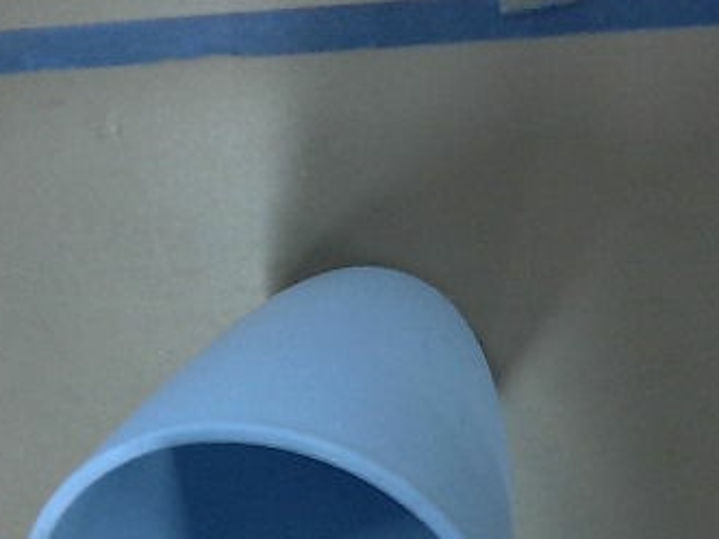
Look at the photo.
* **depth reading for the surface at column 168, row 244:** 24.9 centimeters.
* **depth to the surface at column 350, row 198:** 23.7 centimeters.
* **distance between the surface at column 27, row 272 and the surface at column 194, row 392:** 11.5 centimeters.
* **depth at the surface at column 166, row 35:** 23.1 centimeters.
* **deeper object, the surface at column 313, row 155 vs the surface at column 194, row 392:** The surface at column 313, row 155.
